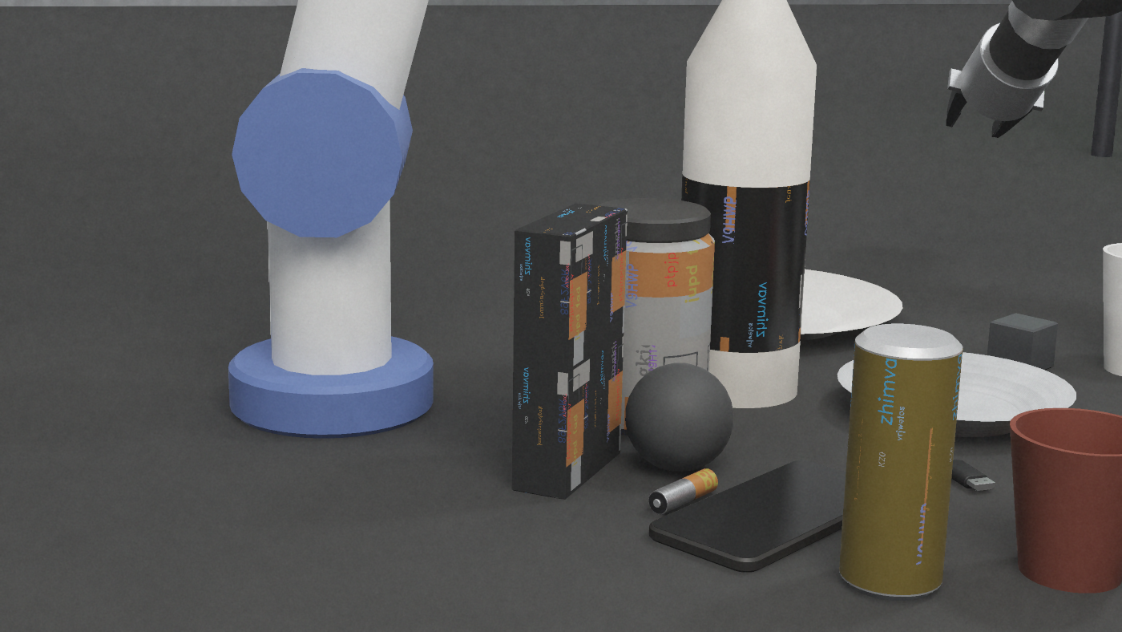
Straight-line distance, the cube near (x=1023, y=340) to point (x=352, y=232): 509 mm.
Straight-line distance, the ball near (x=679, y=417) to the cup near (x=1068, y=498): 237 mm.
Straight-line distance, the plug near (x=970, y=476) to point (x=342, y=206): 420 mm.
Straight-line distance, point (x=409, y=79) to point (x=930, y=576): 2161 mm.
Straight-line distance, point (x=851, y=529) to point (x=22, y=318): 763 mm.
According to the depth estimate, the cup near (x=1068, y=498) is 815 mm from the camera.
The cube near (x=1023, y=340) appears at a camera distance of 1195 mm.
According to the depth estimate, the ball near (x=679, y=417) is 957 mm from the camera.
